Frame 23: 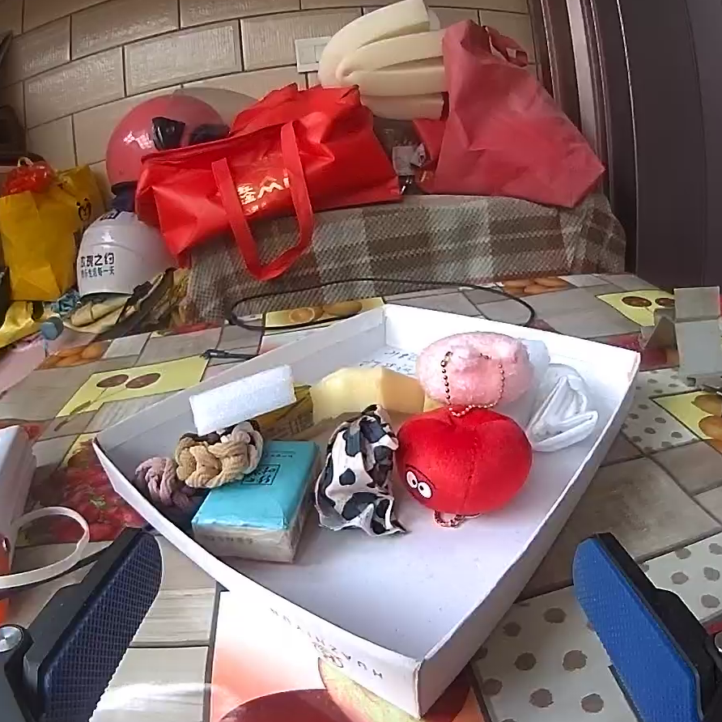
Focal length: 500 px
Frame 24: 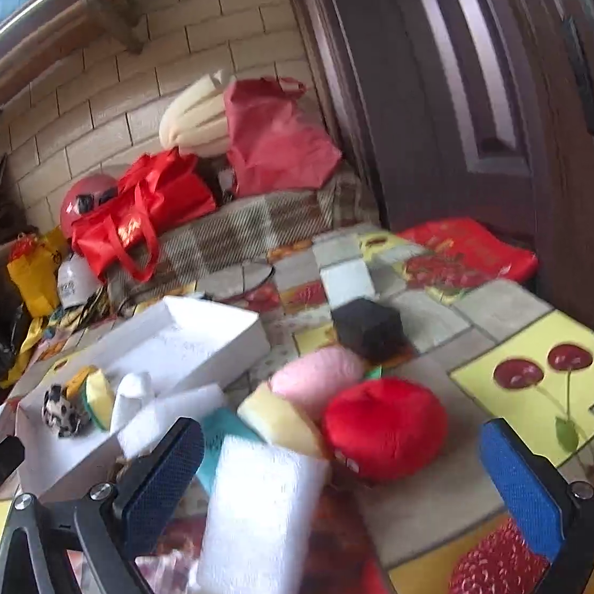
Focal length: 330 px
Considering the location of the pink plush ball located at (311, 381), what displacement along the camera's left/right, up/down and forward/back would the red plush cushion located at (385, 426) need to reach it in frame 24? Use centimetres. 4.2 cm to the left, 1.2 cm up, 6.6 cm forward.
